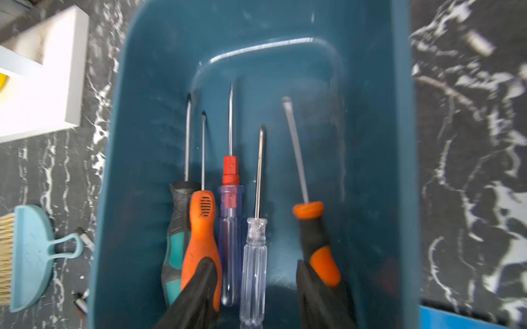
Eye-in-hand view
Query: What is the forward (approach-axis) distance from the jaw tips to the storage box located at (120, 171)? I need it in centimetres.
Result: 4.9 cm more.
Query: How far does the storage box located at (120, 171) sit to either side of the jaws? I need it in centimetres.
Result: Around 9.4 cm left.
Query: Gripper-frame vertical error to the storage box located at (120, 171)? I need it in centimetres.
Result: You'd move 2.9 cm up.
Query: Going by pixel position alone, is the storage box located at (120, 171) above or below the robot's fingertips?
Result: In the frame, the storage box located at (120, 171) is above the robot's fingertips.
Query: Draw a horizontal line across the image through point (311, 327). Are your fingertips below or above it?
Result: In the image, the fingertips are above point (311, 327).
